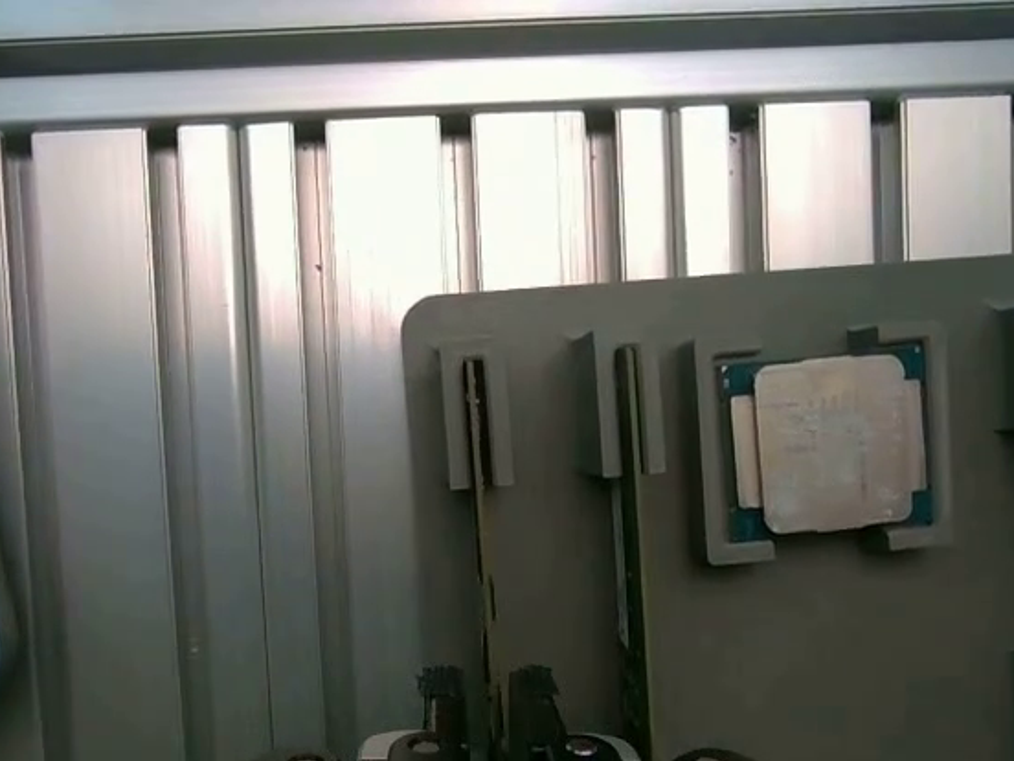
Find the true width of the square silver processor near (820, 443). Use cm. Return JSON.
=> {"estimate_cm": 4.5}
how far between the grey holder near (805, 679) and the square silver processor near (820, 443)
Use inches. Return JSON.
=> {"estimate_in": 2.6}
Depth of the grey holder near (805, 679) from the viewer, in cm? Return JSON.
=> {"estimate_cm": 19.8}
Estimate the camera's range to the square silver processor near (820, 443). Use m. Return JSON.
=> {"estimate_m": 0.181}
